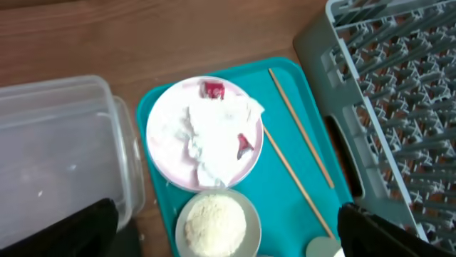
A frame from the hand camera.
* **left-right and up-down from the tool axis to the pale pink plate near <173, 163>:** Left by 9 cm / down by 14 cm.
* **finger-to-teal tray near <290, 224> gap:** 33 cm.
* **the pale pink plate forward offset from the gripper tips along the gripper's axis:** 24 cm.
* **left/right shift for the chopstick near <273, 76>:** Right by 8 cm.
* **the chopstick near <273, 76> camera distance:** 43 cm.
